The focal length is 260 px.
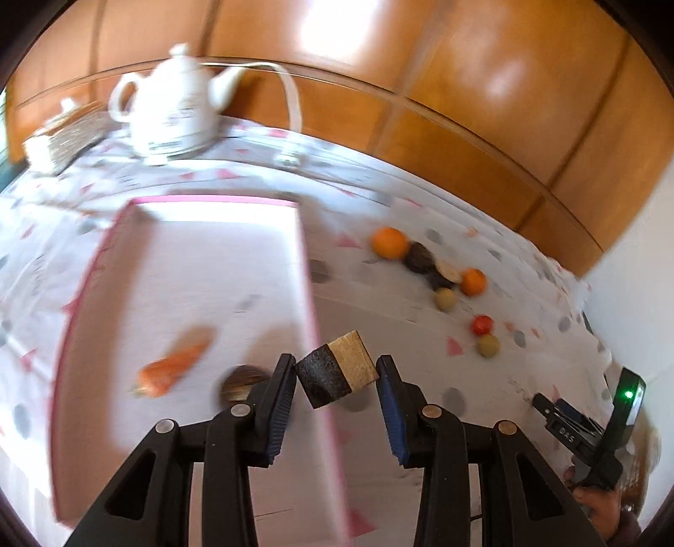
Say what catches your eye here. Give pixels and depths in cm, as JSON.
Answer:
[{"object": "orange carrot", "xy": [173, 363], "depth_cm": 14.1}]

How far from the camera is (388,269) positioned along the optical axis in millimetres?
290

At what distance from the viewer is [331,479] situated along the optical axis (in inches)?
4.66

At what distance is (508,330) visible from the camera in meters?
0.306

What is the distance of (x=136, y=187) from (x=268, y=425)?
0.354m

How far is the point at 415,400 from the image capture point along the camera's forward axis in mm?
82

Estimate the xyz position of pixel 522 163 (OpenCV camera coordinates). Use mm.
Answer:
(382, -265, 376)

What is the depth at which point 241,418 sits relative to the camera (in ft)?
0.226

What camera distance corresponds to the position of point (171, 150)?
11.55 inches

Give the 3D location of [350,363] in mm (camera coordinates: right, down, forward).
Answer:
(7, 30, 108)

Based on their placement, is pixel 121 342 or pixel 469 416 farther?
pixel 469 416

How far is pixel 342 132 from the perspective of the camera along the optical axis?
0.410 m

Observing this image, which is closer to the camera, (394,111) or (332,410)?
(332,410)

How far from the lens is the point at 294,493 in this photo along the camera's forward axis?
0.126 m

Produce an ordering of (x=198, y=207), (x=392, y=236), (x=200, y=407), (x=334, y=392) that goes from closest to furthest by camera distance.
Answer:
(x=334, y=392) < (x=200, y=407) < (x=198, y=207) < (x=392, y=236)

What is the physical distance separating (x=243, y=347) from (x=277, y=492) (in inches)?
4.19

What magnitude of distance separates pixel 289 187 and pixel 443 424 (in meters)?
0.317

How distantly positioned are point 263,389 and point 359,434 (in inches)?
4.47
